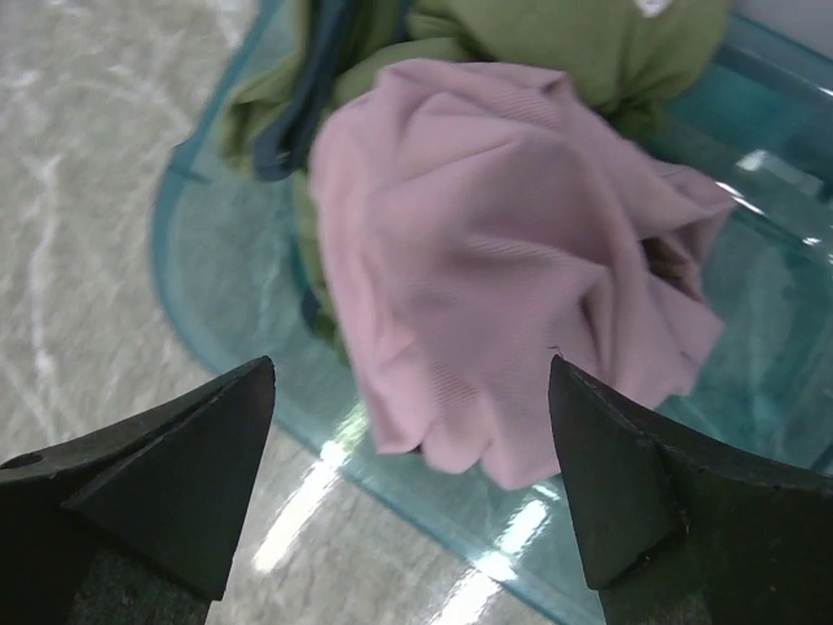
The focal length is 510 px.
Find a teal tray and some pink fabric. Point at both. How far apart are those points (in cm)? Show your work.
Teal tray: pixel (752, 124), depth ≈ 24.2 cm
Pink fabric: pixel (496, 231), depth ≈ 18.1 cm
Difference in the image plane ≈ 14.5 cm
Depth difference = 24.2 − 18.1 = 6.1 cm
Distance = √(difference in the image plane² + depth difference²) = √(14.5² + 6.1²) = 15.7 cm
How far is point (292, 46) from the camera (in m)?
0.234
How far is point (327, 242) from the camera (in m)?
0.245
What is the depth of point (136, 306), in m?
0.352
